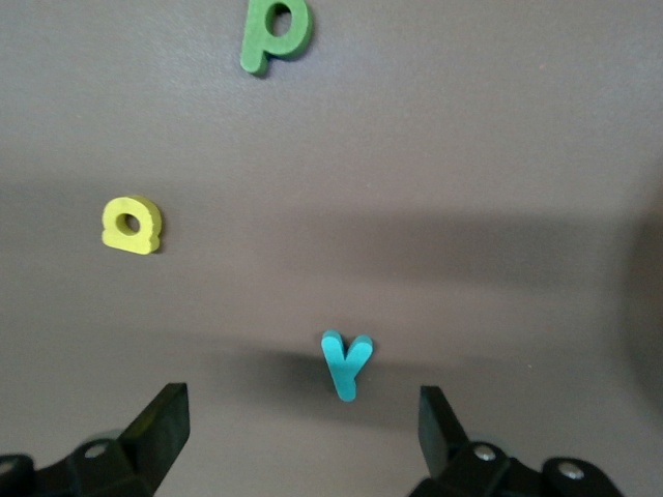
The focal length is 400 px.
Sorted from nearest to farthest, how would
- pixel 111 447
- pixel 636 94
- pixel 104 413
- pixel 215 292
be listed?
pixel 111 447
pixel 636 94
pixel 215 292
pixel 104 413

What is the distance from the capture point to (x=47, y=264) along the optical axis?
0.20 meters

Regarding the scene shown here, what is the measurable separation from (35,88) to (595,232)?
0.25m

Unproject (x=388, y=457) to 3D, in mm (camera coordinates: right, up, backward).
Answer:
(28, -107, -205)

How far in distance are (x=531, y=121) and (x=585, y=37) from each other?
0.04 meters

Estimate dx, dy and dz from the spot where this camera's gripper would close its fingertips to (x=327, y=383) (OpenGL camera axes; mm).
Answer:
(8, -7, -35)

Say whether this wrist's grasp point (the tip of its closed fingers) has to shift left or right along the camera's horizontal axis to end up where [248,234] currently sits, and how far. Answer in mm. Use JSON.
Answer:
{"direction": "left", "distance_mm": 29}

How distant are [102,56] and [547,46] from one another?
185mm

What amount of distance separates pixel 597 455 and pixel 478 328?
0.289 feet

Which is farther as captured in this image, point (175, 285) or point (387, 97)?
point (175, 285)

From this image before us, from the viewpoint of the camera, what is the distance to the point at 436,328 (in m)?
0.19

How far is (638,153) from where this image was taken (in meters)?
0.16

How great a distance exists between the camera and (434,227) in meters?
0.17

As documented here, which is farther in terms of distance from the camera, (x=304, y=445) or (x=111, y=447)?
(x=304, y=445)

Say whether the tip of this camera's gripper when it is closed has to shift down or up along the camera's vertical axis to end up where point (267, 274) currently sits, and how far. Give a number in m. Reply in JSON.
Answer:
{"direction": "up", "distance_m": 0.048}

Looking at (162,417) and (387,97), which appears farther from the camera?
(387,97)

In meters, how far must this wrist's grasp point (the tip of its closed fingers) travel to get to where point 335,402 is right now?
0.04

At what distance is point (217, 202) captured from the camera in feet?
0.60

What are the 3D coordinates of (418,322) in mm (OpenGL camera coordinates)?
(39, -34, -186)

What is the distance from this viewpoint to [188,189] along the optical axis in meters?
0.18

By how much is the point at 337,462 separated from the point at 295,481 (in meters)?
0.03

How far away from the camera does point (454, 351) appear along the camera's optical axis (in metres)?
0.19

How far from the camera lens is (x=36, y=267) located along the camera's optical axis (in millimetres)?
201

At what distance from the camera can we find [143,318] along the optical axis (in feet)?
0.66

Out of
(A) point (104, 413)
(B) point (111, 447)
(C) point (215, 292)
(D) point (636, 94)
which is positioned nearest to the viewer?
(B) point (111, 447)

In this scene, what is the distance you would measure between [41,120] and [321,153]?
0.13 m

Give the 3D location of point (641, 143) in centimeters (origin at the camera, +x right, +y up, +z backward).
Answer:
(12.2, 4.2, -15.8)
